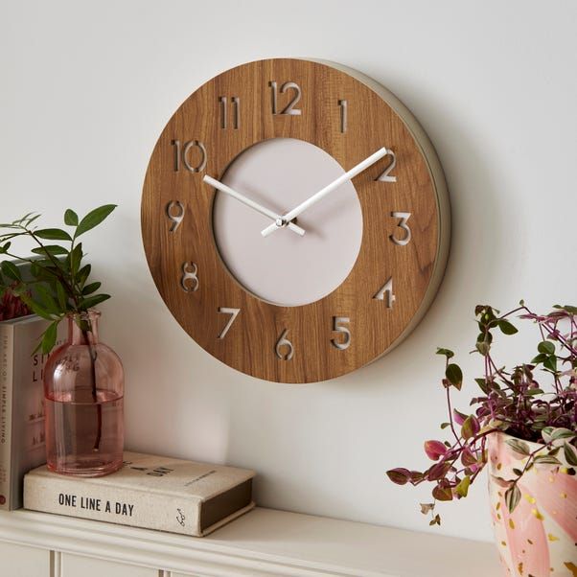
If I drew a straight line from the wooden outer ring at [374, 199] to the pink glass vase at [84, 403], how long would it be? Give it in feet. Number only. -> 1.0
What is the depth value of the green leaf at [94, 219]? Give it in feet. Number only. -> 4.1
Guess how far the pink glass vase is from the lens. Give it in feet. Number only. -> 4.1
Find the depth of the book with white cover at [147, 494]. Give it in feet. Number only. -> 3.9
